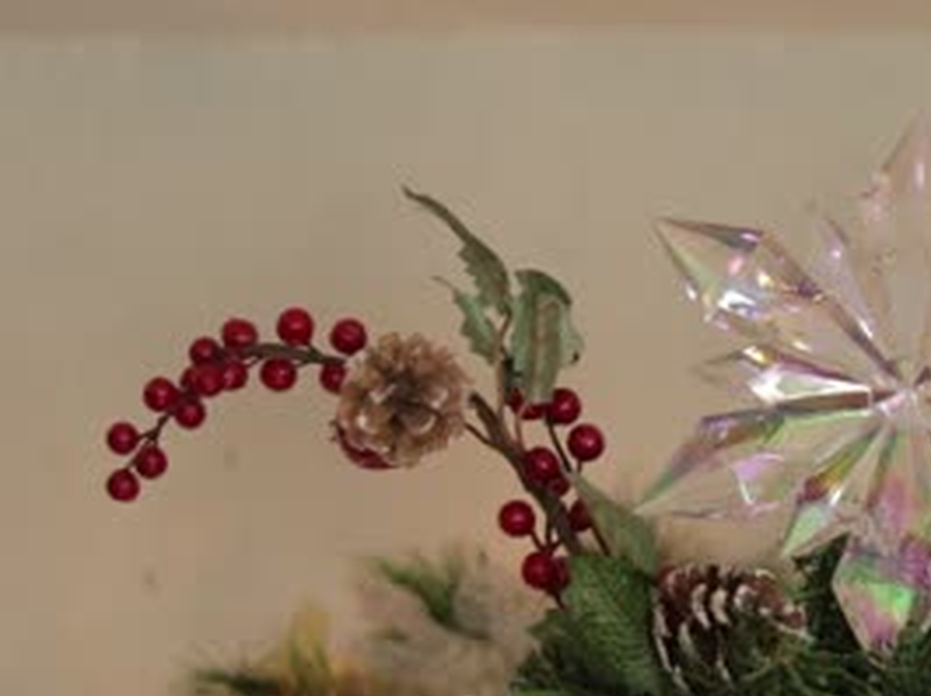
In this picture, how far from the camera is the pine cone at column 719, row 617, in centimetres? In camera coordinates, the pine cone at column 719, row 617 has a depth of 92 cm.
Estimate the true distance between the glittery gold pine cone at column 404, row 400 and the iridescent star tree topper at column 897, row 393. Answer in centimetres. As the crow flies, the glittery gold pine cone at column 404, row 400 to the iridescent star tree topper at column 897, row 393 is 17 cm.
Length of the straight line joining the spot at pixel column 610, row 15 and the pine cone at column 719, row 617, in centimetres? The distance of the spot at pixel column 610, row 15 from the pine cone at column 719, row 617 is about 43 cm.
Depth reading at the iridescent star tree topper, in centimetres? The iridescent star tree topper is at a depth of 92 cm.
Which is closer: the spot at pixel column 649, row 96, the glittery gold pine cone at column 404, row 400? For the spot at pixel column 649, row 96 versus the glittery gold pine cone at column 404, row 400, closer to the camera is the glittery gold pine cone at column 404, row 400.
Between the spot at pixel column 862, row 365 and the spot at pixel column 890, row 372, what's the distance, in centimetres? As the crow flies, the spot at pixel column 862, row 365 to the spot at pixel column 890, row 372 is 1 cm.
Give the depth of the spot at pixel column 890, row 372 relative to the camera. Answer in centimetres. The spot at pixel column 890, row 372 sits 92 cm from the camera.
